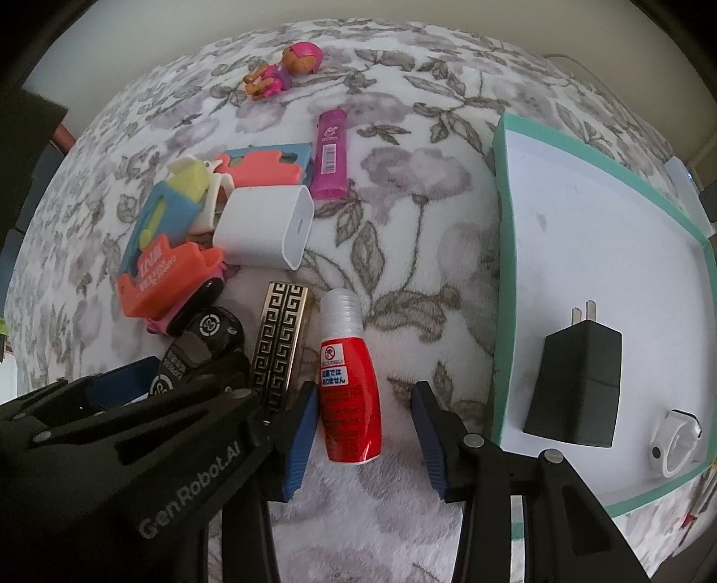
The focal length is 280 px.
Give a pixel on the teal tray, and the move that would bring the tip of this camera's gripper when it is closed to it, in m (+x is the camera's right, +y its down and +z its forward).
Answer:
[506, 268], offset (0.066, -0.059, -0.012)

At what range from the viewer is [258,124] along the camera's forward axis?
175mm

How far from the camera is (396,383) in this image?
0.127m

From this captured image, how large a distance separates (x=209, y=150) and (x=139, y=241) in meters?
0.115

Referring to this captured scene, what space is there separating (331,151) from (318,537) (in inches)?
8.70

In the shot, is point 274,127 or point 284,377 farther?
point 274,127

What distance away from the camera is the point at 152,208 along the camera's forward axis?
108mm

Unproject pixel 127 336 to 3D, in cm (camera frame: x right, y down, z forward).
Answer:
(-16.8, 1.4, 14.2)

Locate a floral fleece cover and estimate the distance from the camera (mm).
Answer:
[426, 188], 149 mm

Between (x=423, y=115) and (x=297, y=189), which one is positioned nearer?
(x=297, y=189)

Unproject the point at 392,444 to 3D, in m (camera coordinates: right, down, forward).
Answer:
(0.014, 0.061, 0.121)

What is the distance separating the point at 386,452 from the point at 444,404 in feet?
0.119

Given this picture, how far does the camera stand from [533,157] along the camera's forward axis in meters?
0.147

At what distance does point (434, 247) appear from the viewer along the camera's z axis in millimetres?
140

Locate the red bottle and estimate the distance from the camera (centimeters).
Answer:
(349, 380), 10.8 centimeters

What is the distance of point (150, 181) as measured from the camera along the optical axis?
6.86 inches

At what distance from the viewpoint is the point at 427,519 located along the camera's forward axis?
0.359ft

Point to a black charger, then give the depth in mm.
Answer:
(576, 380), 84 mm

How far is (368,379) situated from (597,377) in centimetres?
9.6

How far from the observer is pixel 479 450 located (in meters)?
0.068

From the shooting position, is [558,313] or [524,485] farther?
[558,313]
